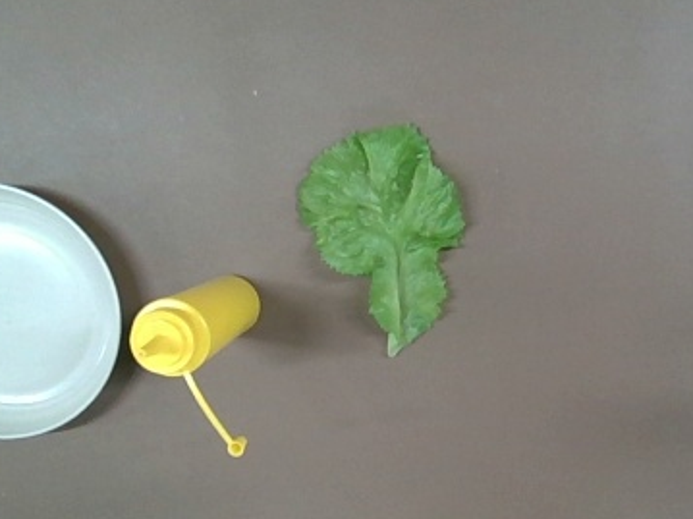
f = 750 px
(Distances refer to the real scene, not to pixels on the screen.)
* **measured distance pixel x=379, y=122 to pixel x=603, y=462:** 32.2cm.
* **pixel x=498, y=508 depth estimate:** 59.2cm.
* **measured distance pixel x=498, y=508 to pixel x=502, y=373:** 11.6cm.
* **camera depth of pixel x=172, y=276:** 61.6cm.
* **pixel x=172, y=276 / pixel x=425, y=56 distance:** 26.1cm.
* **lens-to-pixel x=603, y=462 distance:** 57.4cm.
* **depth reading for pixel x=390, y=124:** 57.3cm.
